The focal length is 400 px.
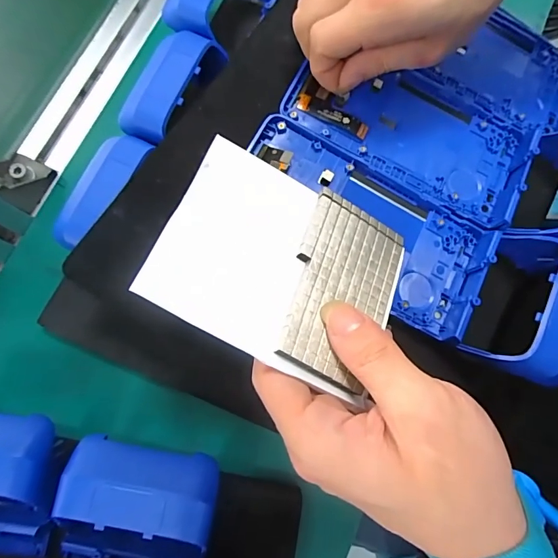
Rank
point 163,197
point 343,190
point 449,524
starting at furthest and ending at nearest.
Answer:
point 343,190 > point 163,197 > point 449,524

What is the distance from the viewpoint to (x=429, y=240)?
262mm

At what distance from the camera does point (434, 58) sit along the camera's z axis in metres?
0.241

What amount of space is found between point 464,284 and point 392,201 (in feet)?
0.235

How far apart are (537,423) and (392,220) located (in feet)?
0.492

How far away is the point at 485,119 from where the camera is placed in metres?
0.285

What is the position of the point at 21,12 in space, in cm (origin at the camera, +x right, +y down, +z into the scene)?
(-25.6, -26.6, 40.1)

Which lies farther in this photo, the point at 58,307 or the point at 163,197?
the point at 58,307

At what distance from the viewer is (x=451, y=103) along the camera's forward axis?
287 mm

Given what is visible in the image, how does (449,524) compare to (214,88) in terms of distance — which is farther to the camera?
(214,88)

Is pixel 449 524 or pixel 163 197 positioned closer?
pixel 449 524

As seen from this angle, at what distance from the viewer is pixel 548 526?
0.595 ft

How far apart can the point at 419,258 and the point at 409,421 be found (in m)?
0.134

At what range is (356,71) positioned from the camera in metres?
0.248

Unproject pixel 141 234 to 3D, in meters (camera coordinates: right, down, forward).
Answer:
(-0.077, -0.025, 0.226)

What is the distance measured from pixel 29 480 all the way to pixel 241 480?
120 mm

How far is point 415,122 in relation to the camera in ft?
0.926

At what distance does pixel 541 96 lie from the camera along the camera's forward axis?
303mm

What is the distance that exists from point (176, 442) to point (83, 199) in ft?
0.540

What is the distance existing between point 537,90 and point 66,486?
0.403 m

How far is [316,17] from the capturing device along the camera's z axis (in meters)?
0.232

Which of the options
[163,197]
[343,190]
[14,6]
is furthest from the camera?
[14,6]

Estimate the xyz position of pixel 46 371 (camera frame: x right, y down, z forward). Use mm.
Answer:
(-157, 62, 272)
